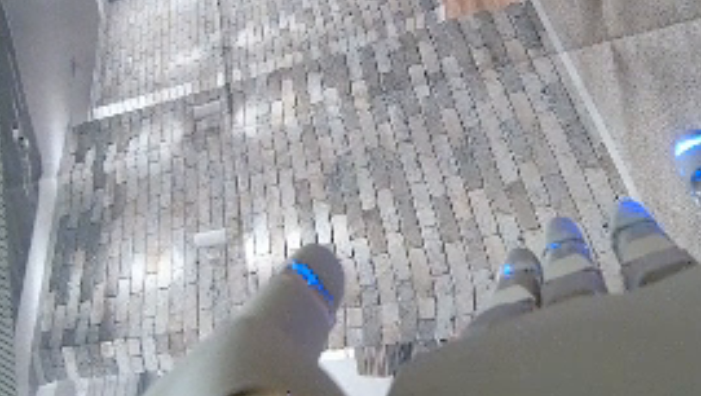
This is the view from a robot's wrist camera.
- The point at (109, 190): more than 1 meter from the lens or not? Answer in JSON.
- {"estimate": false}
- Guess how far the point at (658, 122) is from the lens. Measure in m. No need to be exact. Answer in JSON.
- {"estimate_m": 0.46}
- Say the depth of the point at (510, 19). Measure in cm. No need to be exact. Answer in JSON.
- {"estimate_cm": 51}
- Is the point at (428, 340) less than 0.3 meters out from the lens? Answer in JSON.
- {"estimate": false}
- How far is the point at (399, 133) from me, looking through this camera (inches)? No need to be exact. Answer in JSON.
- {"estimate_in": 22}
